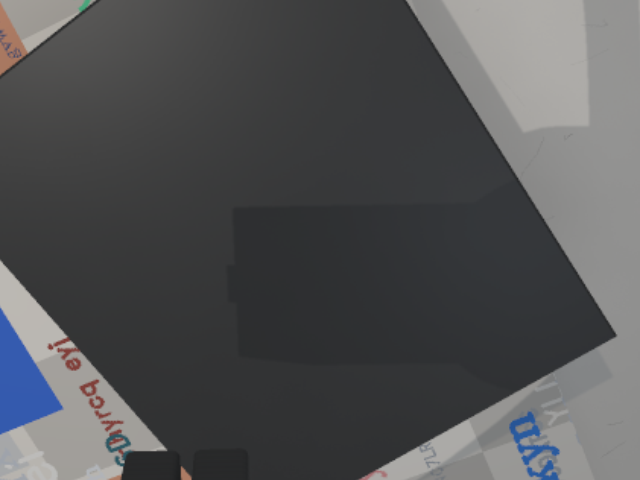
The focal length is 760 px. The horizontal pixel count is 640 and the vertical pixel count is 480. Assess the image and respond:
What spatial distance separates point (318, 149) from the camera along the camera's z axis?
0.685 ft

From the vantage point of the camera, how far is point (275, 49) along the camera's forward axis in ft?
0.650

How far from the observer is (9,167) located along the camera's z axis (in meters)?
0.204

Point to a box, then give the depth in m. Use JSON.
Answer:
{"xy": [268, 202], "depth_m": 0.213}

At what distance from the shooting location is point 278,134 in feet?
0.677

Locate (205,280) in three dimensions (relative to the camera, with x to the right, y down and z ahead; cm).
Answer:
(-3.3, 1.2, 22.0)

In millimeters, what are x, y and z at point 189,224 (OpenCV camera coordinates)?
(-37, -4, 214)

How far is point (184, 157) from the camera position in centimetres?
20.7

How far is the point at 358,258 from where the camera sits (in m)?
0.221

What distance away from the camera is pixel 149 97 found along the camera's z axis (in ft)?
0.657

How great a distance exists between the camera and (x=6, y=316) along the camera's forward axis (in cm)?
28.8

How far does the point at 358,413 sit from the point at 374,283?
0.044 metres
